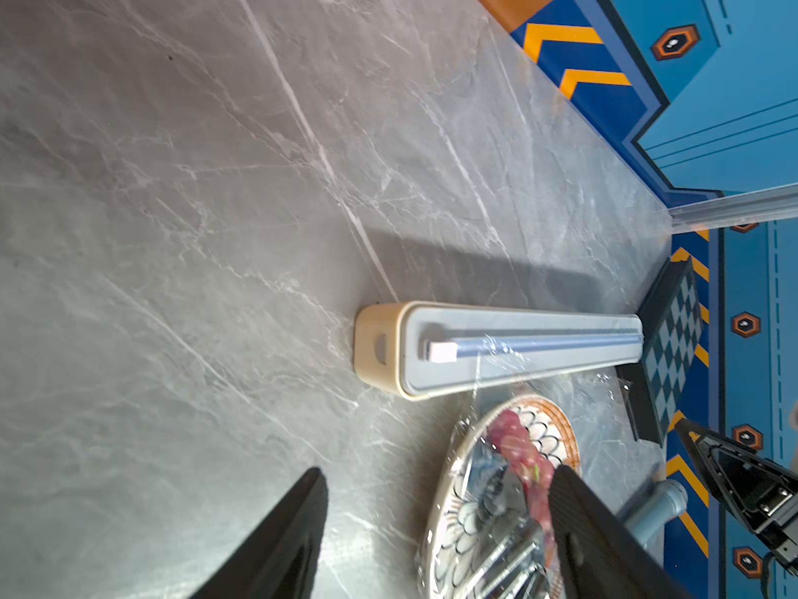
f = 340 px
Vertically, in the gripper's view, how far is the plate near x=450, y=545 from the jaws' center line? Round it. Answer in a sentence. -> Relative to where the jaws point in the wrist view, the plate is 16 cm down.
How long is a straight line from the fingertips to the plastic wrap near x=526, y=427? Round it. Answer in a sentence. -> The straight-line distance between the gripper tips and the plastic wrap near x=526, y=427 is 23 cm.
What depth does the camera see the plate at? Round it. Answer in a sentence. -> The plate appears at a camera distance of 23 cm.
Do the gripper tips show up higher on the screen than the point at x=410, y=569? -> Yes.
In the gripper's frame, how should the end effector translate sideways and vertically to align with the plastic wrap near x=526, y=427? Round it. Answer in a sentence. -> In the gripper's frame, pointing the fingers straight at the plastic wrap near x=526, y=427 calls for a shift of 8 cm right and 15 cm down.
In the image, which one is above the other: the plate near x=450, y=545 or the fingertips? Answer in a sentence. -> In the image, the fingertips are above the plate near x=450, y=545.
